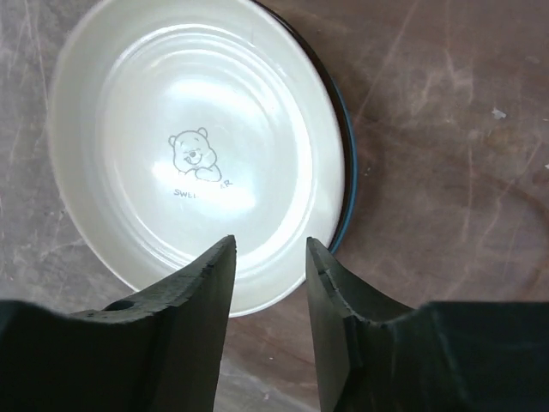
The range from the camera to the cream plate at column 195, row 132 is 20.7 cm.
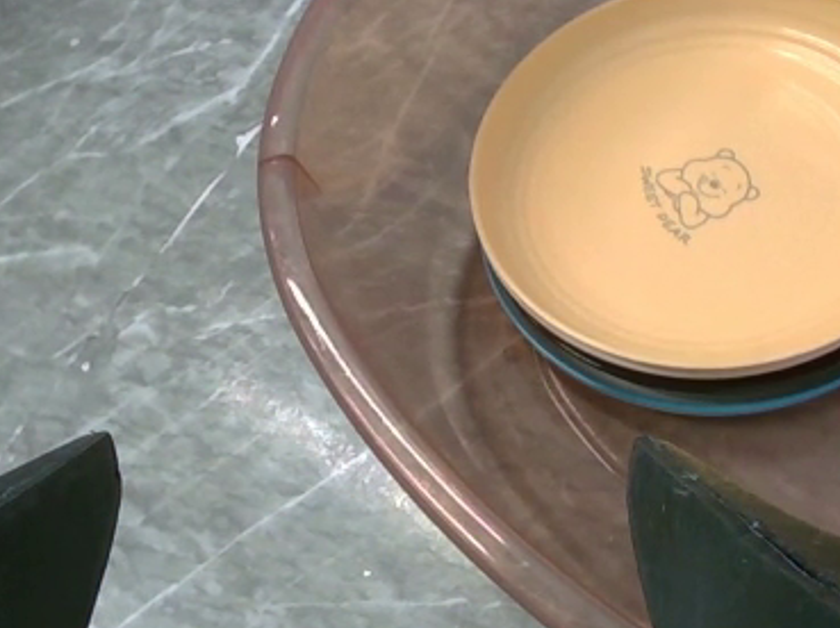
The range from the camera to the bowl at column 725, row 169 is 39.4 cm.
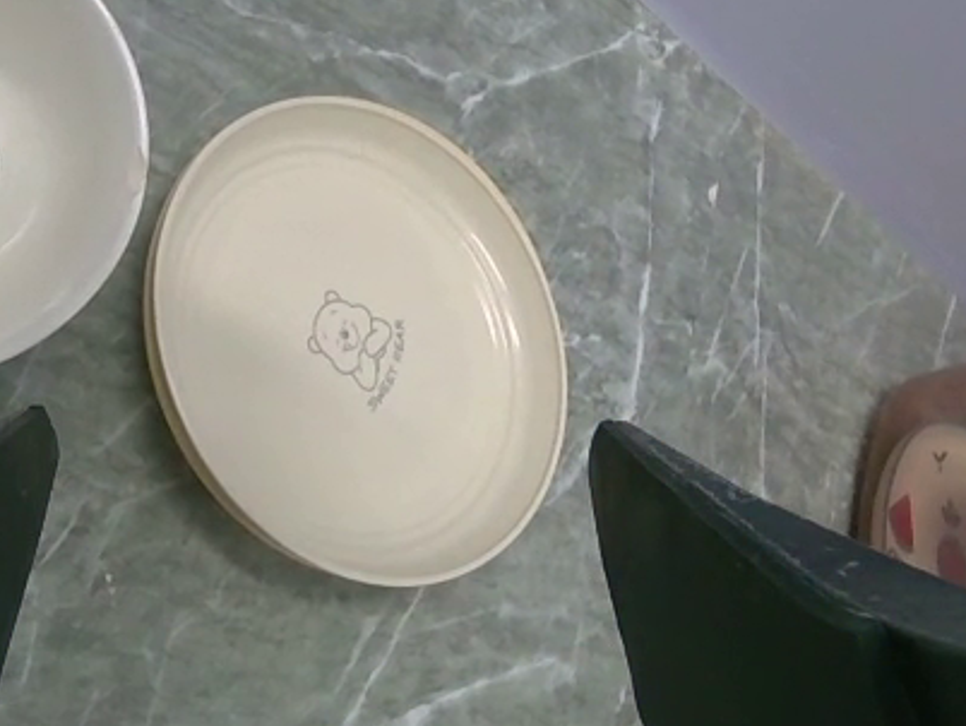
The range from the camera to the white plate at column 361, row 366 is 38.8 cm.
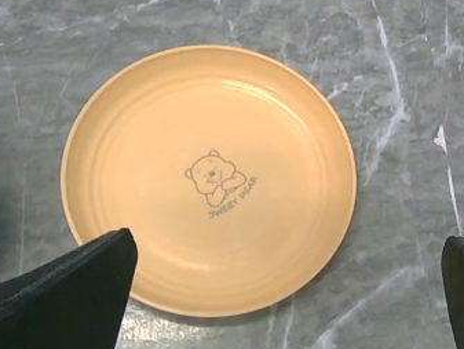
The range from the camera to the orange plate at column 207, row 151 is 39.8 cm.
